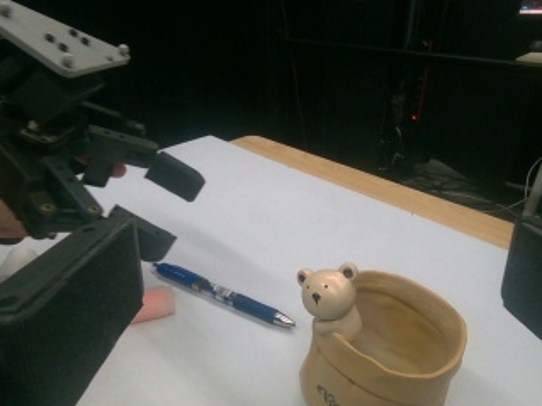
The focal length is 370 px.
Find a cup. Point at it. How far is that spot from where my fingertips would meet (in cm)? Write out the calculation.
Where the fingertips would meet: pixel (310, 223), depth ≈ 11.2 cm
Cup: pixel (396, 355), depth ≈ 24.0 cm
Forward = object depth − fingertip depth = 24.0 − 11.2 = 12.8 cm
Right of the fingertips ≈ 6.7 cm
Down from the fingertips ≈ 9.4 cm
Straight-line distance = √(forward² + right² + down²) = √(12.8² + 6.7² + 9.4²) = 17.2 cm
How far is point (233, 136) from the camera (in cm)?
142.9
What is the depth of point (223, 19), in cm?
122.3
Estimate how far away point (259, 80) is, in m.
1.437
